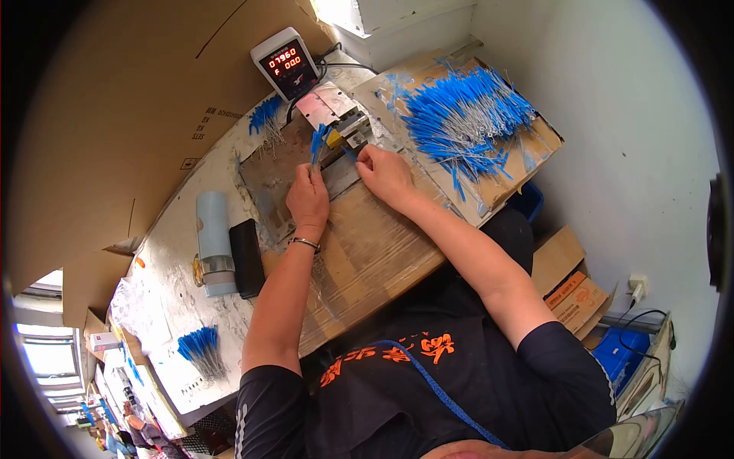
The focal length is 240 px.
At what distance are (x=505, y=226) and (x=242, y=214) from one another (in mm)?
546

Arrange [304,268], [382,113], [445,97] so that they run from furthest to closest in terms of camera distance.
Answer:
[382,113]
[445,97]
[304,268]

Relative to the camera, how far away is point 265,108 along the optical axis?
0.477 meters

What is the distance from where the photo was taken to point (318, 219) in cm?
39.4

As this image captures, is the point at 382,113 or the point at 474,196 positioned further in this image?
the point at 382,113

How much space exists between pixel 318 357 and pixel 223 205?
39.6 centimetres

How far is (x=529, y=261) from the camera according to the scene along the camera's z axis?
37.5 centimetres

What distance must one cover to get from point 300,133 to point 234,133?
0.224 metres

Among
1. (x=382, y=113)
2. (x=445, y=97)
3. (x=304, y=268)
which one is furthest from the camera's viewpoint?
(x=382, y=113)

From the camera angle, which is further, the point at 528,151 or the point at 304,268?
the point at 528,151

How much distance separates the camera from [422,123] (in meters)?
0.418

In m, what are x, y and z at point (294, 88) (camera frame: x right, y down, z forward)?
(-0.179, -0.343, 0.463)

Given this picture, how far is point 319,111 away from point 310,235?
0.259 m

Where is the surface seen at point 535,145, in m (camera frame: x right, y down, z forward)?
(0.376, -0.200, 0.408)

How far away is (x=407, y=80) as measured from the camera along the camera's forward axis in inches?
18.19

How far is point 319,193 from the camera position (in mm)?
395

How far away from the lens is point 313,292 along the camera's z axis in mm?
431

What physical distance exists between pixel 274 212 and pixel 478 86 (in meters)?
0.486

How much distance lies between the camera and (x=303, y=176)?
0.392 meters

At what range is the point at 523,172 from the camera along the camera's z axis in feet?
1.308

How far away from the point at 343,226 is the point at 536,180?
32.70 inches

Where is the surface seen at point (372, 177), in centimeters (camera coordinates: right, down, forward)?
(0.6, -9.1, 37.7)
